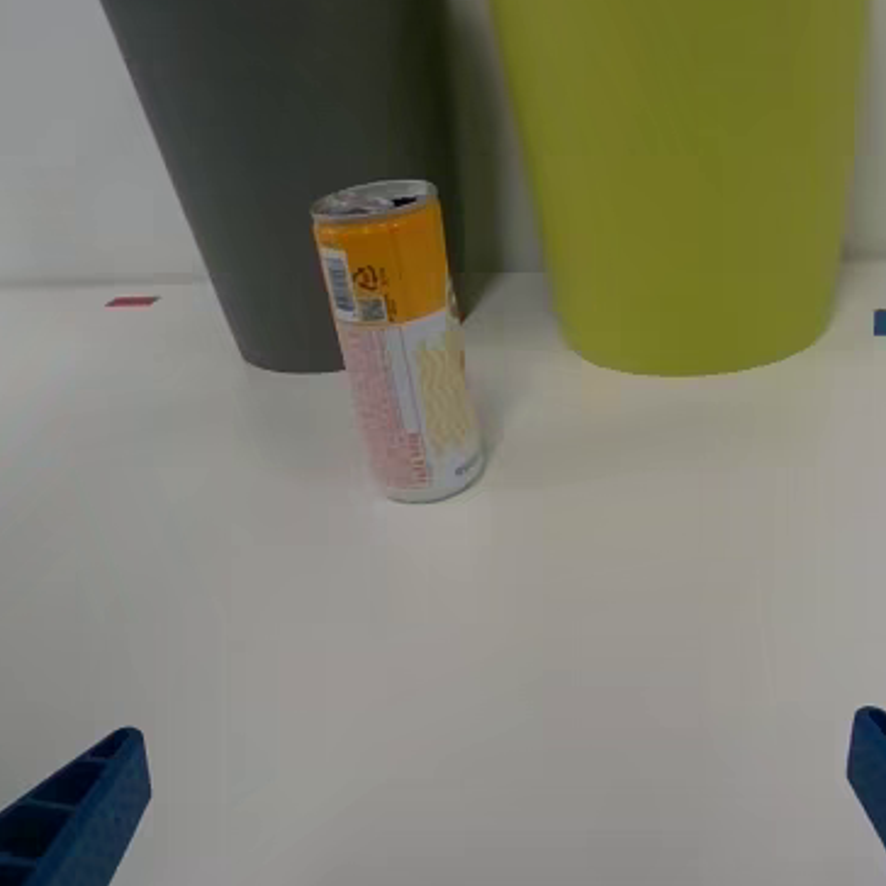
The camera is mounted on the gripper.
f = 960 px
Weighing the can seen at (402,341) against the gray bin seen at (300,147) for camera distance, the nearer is the can.
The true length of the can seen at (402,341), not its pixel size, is 5.6 in.
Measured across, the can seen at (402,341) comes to 2.0 in.
